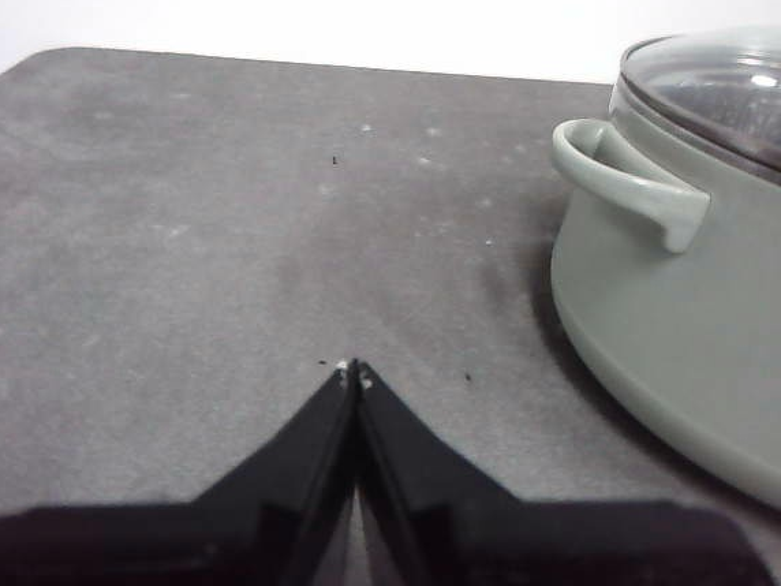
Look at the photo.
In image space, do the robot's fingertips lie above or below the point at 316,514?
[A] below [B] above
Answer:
B
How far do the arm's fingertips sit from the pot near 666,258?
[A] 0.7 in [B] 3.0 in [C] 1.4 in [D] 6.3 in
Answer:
D
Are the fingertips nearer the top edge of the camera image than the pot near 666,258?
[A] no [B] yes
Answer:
A
